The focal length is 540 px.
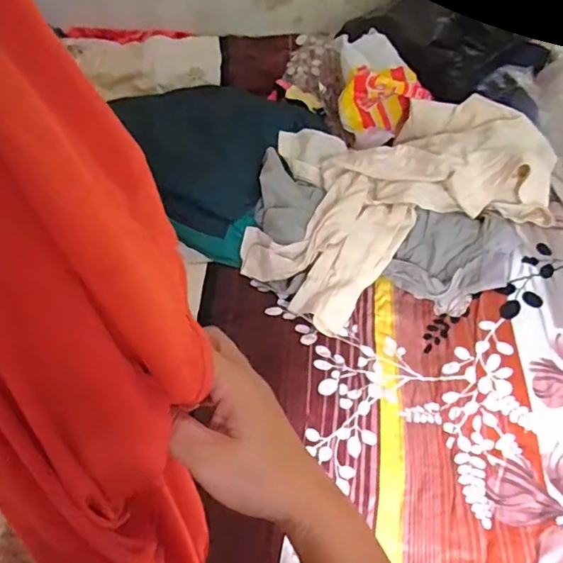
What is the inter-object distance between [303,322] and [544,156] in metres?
0.536

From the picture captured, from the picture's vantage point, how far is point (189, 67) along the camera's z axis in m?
1.271

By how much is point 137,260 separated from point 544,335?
760mm

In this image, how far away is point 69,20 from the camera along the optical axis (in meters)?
1.254

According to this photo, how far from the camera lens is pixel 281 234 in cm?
97.7

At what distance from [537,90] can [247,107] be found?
596 mm

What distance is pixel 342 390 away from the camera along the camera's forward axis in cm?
86.3

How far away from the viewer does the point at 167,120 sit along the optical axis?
1087 mm

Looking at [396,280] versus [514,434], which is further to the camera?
[396,280]

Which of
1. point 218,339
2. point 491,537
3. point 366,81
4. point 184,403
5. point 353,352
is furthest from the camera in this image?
point 366,81

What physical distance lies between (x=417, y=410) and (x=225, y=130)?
2.097 ft

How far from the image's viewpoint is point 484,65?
1126 millimetres

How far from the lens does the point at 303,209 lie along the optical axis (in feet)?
3.239

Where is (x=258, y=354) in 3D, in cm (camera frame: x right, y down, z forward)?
(-3.8, 11.9, 88.8)

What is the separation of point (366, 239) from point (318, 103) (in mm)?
425

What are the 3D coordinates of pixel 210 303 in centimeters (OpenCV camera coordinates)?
(-12.5, 3.9, 95.4)

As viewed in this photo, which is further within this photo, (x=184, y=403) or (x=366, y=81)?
(x=366, y=81)

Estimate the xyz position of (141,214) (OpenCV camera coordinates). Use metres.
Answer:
(-0.068, -0.033, 0.264)

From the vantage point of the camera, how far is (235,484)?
31.0 centimetres

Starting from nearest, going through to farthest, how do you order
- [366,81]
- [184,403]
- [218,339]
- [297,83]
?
[184,403], [218,339], [366,81], [297,83]

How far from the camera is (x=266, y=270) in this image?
0.982 meters

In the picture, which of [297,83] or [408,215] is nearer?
[408,215]

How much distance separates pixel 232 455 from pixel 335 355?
0.600m
